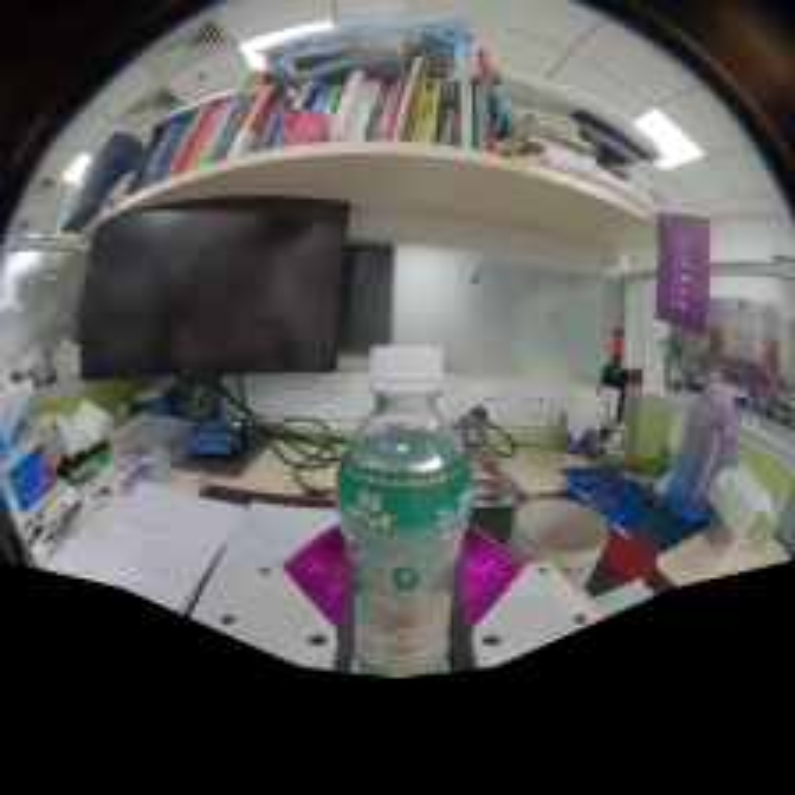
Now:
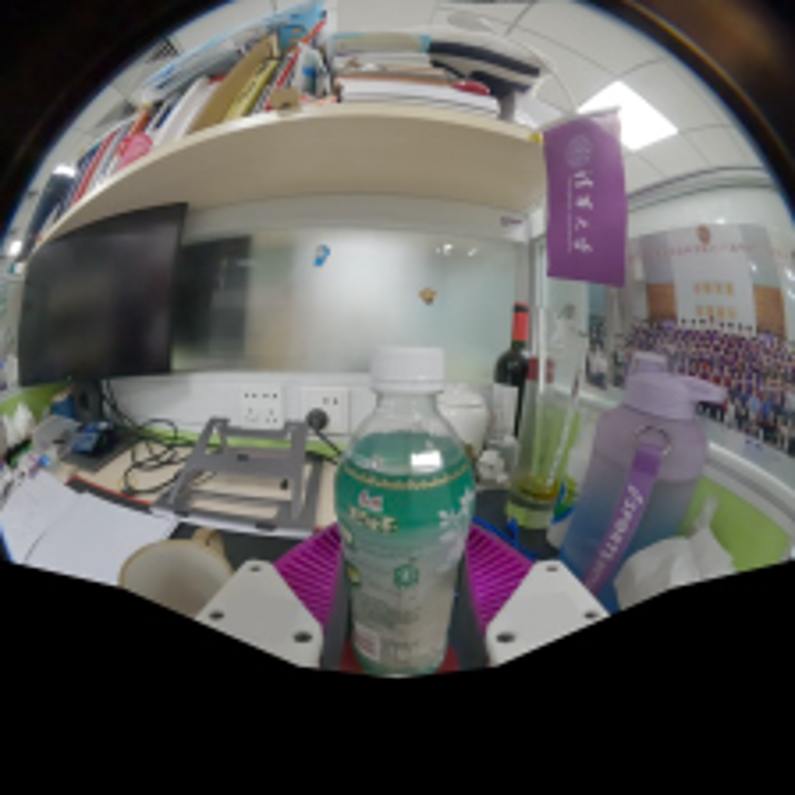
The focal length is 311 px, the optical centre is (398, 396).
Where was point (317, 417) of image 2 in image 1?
[479, 412]
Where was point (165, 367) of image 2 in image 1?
[330, 366]
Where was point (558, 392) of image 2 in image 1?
[654, 393]
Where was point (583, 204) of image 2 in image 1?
[685, 279]
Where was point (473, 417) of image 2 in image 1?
[598, 410]
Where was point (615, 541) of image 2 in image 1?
[707, 472]
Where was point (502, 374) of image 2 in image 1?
[607, 379]
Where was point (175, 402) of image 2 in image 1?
[324, 401]
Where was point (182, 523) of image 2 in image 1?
hidden
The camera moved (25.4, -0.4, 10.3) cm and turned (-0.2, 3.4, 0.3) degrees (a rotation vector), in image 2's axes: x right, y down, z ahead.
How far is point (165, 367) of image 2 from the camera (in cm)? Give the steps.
Match in image 1: (330, 366)
Lens distortion: too large to triangulate
Depth ≈ 42.8 cm
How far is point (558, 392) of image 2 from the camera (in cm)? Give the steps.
Match in image 1: (654, 393)
Lens distortion: too large to triangulate
Depth ≈ 36.2 cm
